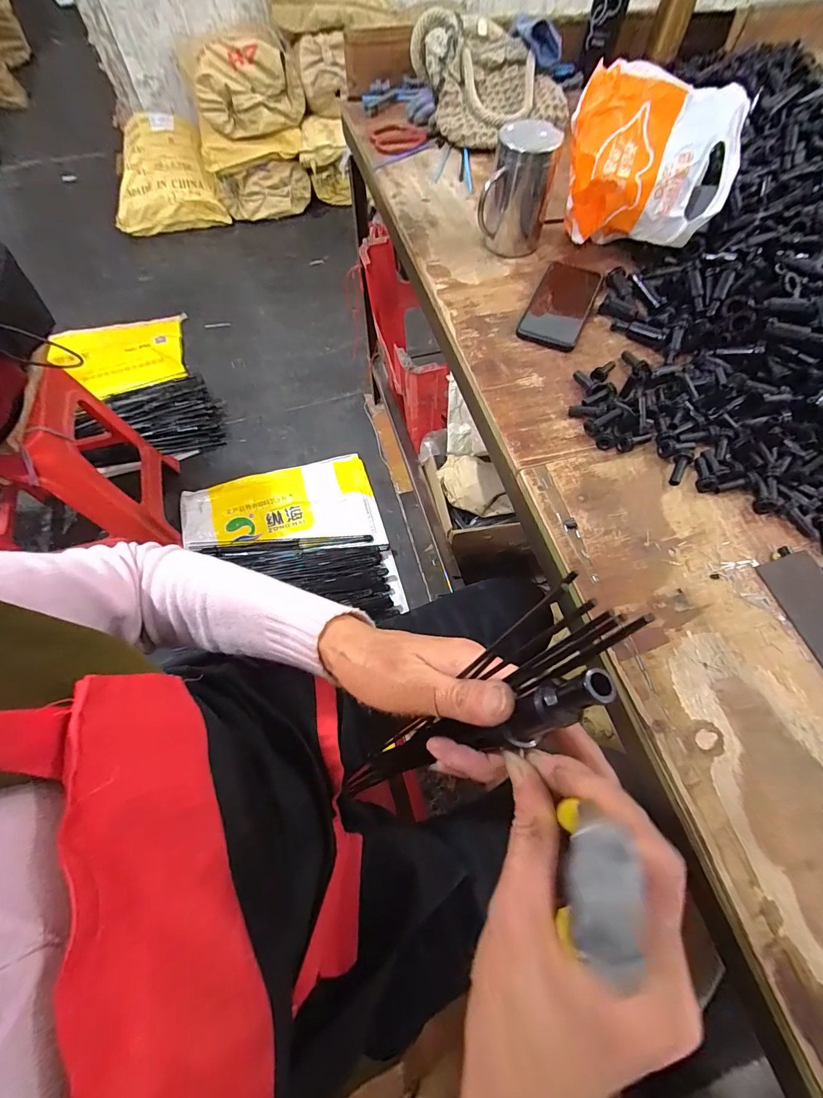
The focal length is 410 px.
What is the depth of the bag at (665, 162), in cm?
51.8
